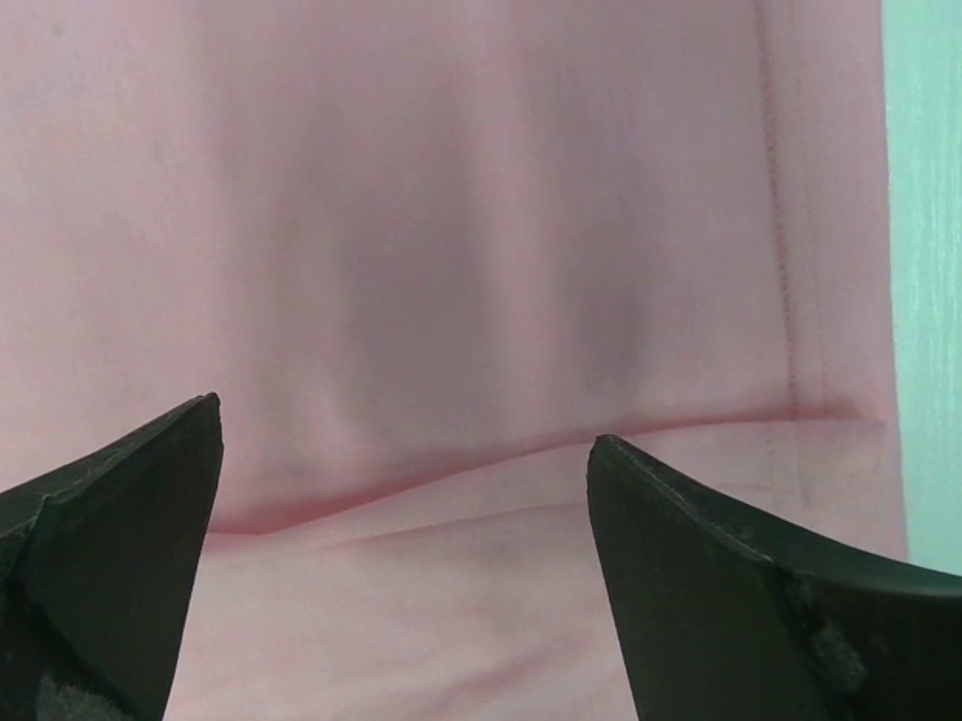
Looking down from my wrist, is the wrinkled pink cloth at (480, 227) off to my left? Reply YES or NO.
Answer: NO
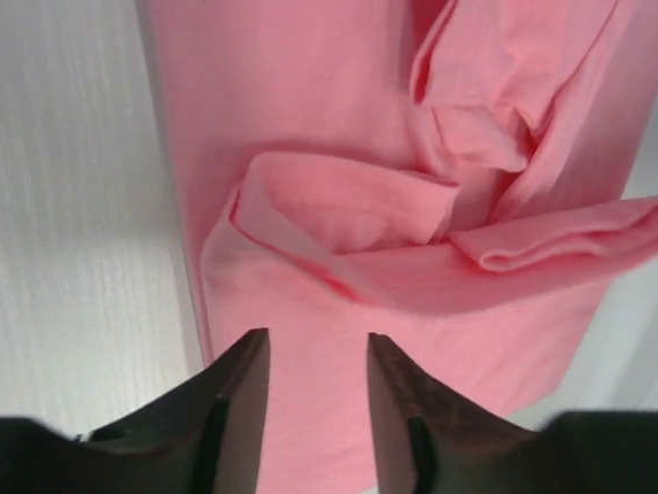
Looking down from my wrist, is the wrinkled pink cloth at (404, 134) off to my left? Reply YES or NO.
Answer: NO
